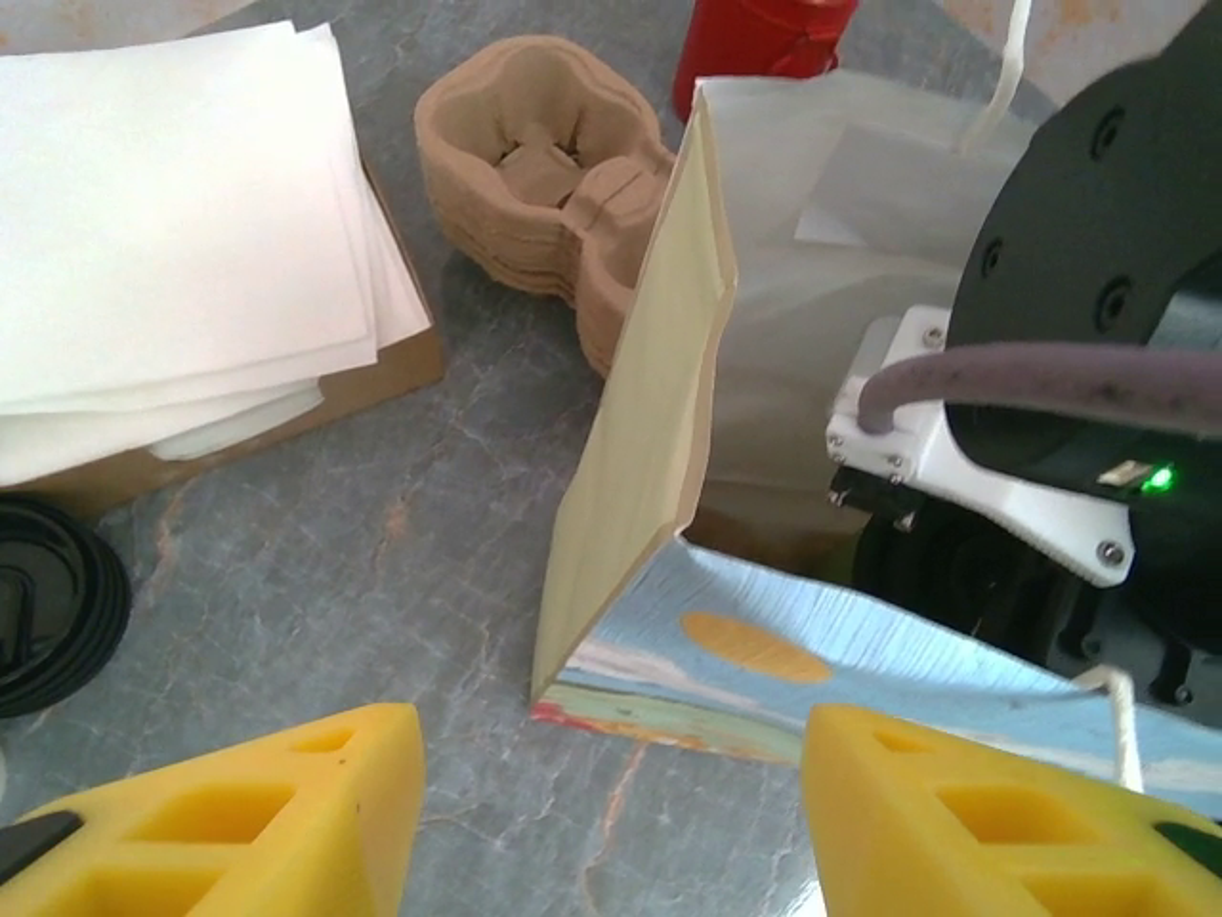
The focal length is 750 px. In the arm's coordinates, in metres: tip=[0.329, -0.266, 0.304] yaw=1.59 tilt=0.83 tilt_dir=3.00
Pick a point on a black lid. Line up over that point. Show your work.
Black lid: at (48, 602)
Going straight down, the gripper lands at: (520, 745)
Offset right in the image ≈ -0.207 m
Offset up in the image ≈ 0.059 m
Image right, in the arm's axes = (cos(yaw), sin(yaw)) = (cos(1.59), sin(1.59)) = (-0.019, 1.000)
Image up, in the arm's axes = (-sin(yaw), cos(yaw)) = (-1.000, -0.019)
Move = offset right · image right + offset up · image up = -0.207 · (-0.019, 1.000) + 0.059 · (-1.000, -0.019) = (-0.055, -0.208) m
Goal = tip + move = (0.329, -0.266) + (-0.055, -0.208) = (0.274, -0.474) m
Distance to move = √((-0.055)² + (-0.208)²) = 0.215 m
Lined up before moving (within 0.02 m)? 0.215 ≥ 0.02, so no
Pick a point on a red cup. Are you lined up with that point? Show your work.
Red cup: at (764, 39)
Going straight down, the gripper lands at: (520, 745)
Offset right in the image ≈ 0.123 m
Offset up in the image ≈ 0.369 m
Image right, in the arm's axes = (cos(yaw), sin(yaw)) = (cos(1.59), sin(1.59)) = (-0.019, 1.000)
Image up, in the arm's axes = (-sin(yaw), cos(yaw)) = (-1.000, -0.019)
Move = offset right · image right + offset up · image up = 0.123 · (-0.019, 1.000) + 0.369 · (-1.000, -0.019) = (-0.371, 0.116) m
Goal = tip + move = (0.329, -0.266) + (-0.371, 0.116) = (-0.042, -0.150) m
Distance to move = √((-0.371)² + 0.116²) = 0.389 m
Lined up (within 0.02 m)? 0.389 ≥ 0.02, so no
